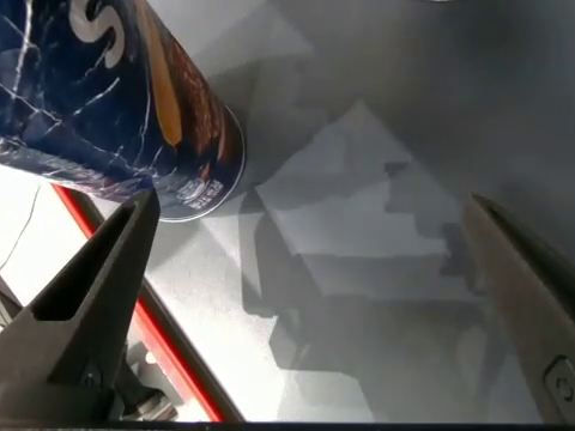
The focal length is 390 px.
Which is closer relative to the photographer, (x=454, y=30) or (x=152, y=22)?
(x=152, y=22)

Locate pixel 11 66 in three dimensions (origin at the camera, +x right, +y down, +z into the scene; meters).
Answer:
(-0.050, -0.027, 0.069)

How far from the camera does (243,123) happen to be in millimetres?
215

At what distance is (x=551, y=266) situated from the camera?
9.0 centimetres

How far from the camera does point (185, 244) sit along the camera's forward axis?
0.206 meters

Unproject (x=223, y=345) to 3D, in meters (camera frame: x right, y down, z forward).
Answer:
(-0.032, 0.065, 0.194)

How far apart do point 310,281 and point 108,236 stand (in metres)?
0.115

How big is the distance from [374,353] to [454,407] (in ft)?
0.139

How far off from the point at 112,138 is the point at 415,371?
0.163 meters

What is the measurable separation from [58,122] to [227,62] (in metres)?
0.153

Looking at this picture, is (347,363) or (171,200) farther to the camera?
(347,363)

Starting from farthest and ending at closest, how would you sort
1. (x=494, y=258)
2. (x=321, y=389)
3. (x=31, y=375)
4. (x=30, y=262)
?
(x=30, y=262), (x=321, y=389), (x=494, y=258), (x=31, y=375)

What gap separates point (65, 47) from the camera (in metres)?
0.076

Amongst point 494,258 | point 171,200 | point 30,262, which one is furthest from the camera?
point 30,262

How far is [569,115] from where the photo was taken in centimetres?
19.8

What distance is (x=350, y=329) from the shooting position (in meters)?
0.190

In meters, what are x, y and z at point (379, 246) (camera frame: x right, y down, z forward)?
(0.046, 0.015, 0.195)

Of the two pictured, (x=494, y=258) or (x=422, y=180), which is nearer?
(x=494, y=258)

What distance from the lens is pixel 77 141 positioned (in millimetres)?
94

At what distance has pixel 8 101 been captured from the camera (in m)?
0.073

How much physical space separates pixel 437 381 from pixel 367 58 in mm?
169

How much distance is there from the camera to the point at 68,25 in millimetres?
75

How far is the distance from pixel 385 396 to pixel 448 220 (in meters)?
0.090
